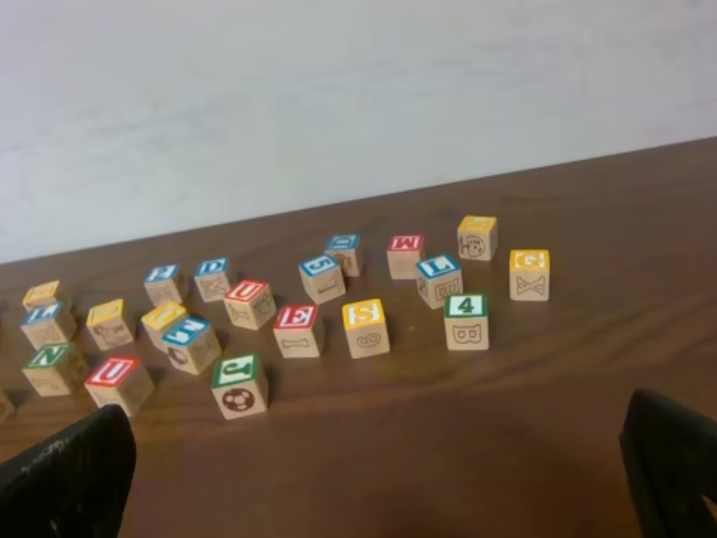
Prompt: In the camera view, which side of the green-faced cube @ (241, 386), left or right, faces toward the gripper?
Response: right

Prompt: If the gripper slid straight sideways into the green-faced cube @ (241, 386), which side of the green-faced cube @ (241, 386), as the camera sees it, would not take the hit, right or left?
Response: left

